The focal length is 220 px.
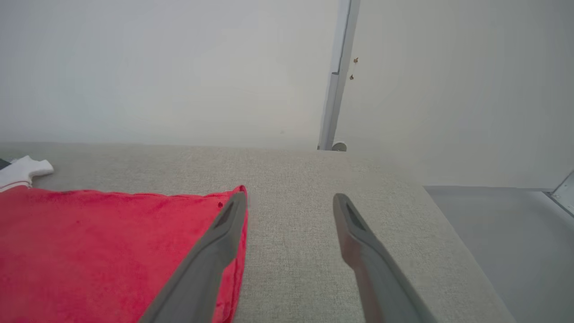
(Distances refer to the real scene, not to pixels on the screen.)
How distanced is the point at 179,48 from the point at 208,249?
48.6cm

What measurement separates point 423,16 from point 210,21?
0.43 metres

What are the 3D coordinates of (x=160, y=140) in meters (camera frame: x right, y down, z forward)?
(-0.317, -0.051, 0.555)

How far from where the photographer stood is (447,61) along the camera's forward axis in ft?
1.64

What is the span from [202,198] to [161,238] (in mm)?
59

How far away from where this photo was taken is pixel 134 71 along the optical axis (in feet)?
1.50

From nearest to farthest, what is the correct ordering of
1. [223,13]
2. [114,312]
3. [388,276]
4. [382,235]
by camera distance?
[388,276] → [114,312] → [382,235] → [223,13]

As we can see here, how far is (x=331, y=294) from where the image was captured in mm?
186

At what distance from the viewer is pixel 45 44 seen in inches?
16.16

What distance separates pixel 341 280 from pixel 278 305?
5.9cm

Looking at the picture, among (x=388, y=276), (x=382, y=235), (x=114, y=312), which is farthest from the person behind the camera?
(x=382, y=235)

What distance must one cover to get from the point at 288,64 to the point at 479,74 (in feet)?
1.55

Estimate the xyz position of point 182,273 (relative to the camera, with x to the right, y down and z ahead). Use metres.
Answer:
(-0.030, 0.033, 0.063)

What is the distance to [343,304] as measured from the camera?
182mm

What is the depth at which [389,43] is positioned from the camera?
465mm

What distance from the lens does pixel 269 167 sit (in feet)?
1.05

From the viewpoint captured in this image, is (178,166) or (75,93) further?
(75,93)

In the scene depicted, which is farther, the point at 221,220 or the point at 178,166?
the point at 178,166

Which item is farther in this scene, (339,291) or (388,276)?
(339,291)

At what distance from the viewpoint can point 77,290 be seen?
0.18m

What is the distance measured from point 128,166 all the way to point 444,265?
403 mm

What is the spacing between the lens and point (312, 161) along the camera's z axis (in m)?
0.34

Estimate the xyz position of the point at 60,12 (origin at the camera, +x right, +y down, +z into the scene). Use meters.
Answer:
(-0.418, -0.274, 0.380)
